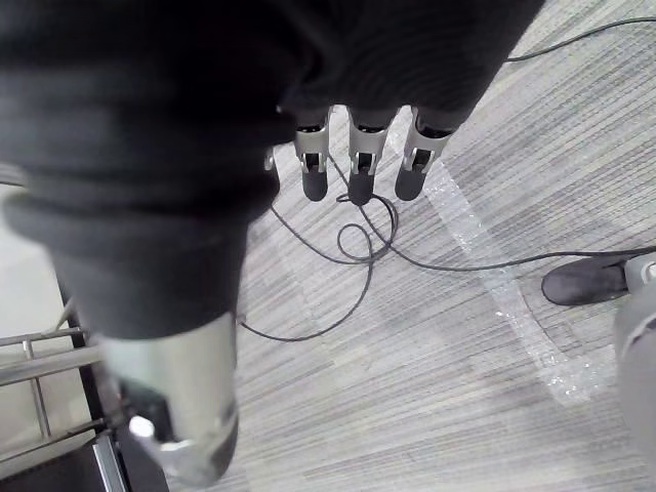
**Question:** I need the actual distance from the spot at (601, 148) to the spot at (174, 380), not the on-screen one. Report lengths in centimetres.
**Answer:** They're about 65.5 centimetres apart.

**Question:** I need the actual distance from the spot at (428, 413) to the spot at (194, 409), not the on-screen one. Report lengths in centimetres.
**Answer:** They're about 67.5 centimetres apart.

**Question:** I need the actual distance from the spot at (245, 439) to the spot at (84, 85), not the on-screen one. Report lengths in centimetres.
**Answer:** They're about 106.8 centimetres apart.

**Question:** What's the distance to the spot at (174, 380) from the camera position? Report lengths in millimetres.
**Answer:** About 67 millimetres from the camera.

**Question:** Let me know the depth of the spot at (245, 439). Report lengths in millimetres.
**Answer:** Estimated at 926 millimetres.

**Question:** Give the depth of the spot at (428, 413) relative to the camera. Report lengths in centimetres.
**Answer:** The depth is 63.1 centimetres.

